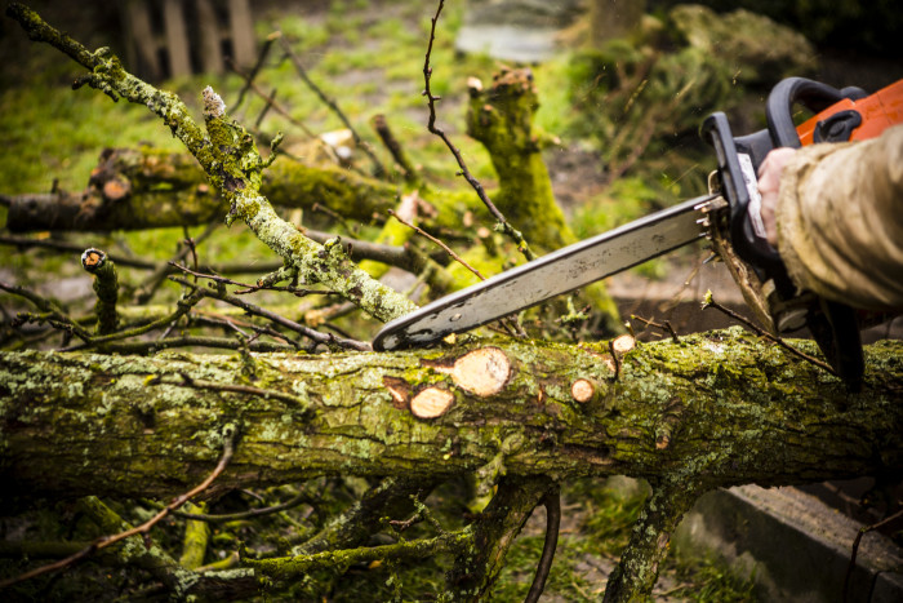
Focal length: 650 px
Operator: Please tell me how long the cut branch stub at (480, 371) is. In centimetres, please.
Robot: 6.3 cm
Operator: Estimate the actual length of the thin twig at (276, 318). In centimetres, please.
Robot: 22.3 cm
Operator: I'd like to know the distance between the thin twig at (276, 318) and the cut branch stub at (480, 371). In centimetres, please.
Robot: 27.0 cm
